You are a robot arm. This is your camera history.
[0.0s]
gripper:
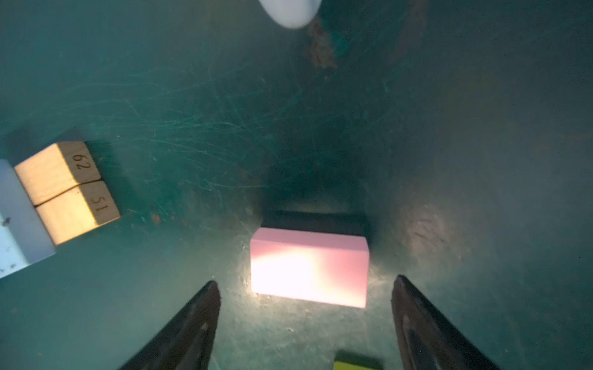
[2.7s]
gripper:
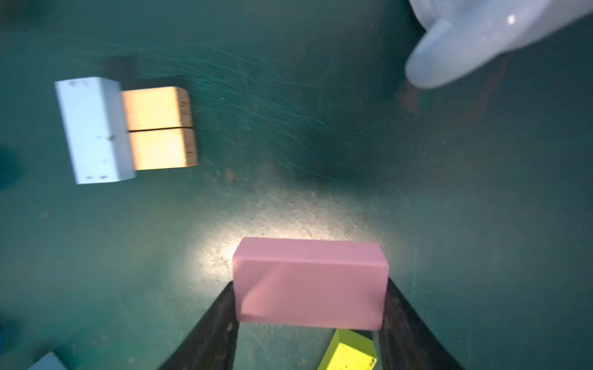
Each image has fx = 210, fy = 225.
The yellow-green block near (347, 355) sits 164 mm from the camera.
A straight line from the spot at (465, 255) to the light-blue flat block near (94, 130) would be 259 mm long.
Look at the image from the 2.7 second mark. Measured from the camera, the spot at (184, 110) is 145 mm away.
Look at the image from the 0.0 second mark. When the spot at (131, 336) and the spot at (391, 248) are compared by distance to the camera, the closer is the spot at (391, 248).
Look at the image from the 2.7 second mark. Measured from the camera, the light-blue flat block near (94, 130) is 131 mm away.
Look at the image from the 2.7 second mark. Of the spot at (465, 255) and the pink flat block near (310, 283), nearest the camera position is the pink flat block near (310, 283).
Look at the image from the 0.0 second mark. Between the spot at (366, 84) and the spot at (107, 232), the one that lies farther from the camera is the spot at (107, 232).
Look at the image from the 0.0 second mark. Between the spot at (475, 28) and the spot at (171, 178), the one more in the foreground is the spot at (475, 28).
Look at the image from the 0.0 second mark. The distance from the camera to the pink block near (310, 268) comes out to 111 mm.
